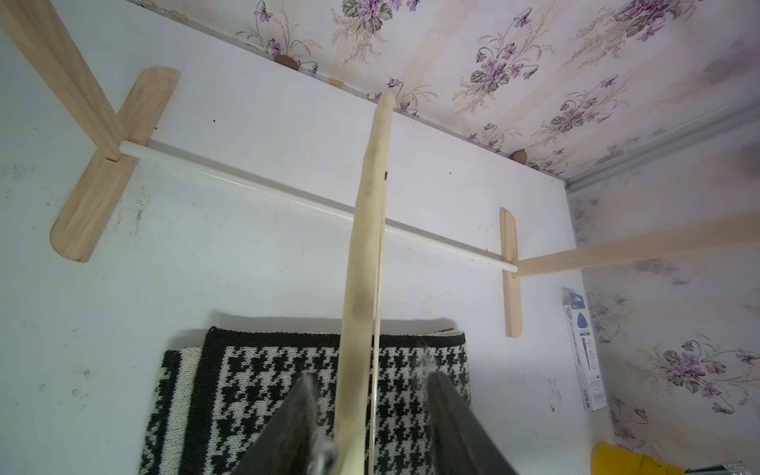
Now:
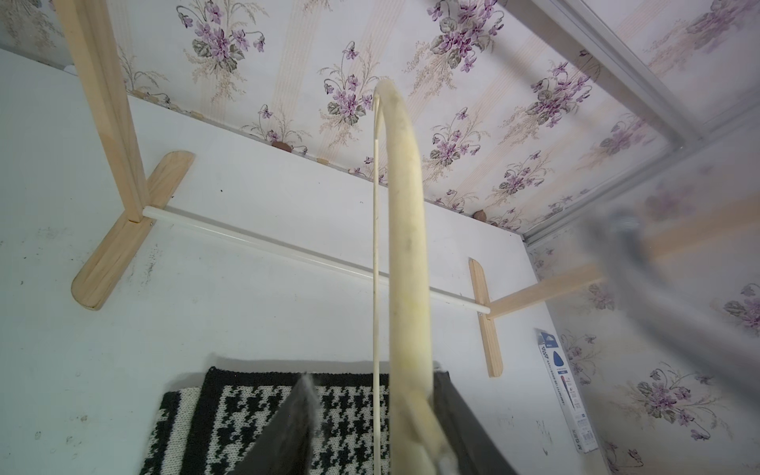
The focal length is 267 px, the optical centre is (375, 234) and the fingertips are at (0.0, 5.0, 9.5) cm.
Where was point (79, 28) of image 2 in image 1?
out of view
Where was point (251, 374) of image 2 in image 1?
[255, 334]
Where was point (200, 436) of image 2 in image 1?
[204, 396]
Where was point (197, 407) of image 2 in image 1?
[199, 368]
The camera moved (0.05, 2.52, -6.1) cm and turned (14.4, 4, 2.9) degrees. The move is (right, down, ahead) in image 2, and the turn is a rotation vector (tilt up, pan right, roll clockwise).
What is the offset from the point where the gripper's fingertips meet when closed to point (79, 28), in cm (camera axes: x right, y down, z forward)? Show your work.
Match in image 1: out of view, so can't triangulate
Estimated depth ~ 16.9 cm
Right of the camera ~ -18.8 cm
Down from the camera ~ -12.3 cm
Offset = (right, down, depth) - fingertips = (-18.8, -12.3, 16.9) - (0.0, 5.0, 9.5) = (-18.8, -17.3, 7.4) cm
Between the fingers? no
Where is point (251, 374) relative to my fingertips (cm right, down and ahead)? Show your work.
Match in image 1: (255, 334)
Lens distortion: small
With the camera's turn undone = (255, 334) rotated by (-14.4, -4, -2.9) degrees = (220, 435)
Shift in y = 435 - 374 = 61 px
Pixels from centre = 435 - 234 = 201 px
Depth = (focal length * move down - pixels from centre * move ahead) / shift = (267 * 2.52 - 201 * (-6.1)) / 61 = (672.84 - (-1226.1)) / 61 = 1898.94 / 61 = 31.1 cm
Right of the camera ~ -14.4 cm
Down from the camera ~ 15.3 cm
Offset = (right, down, depth) - fingertips = (-14.4, 15.3, 31.1) - (0.0, 5.0, 9.5) = (-14.4, 10.3, 21.6) cm
Between the fingers? no
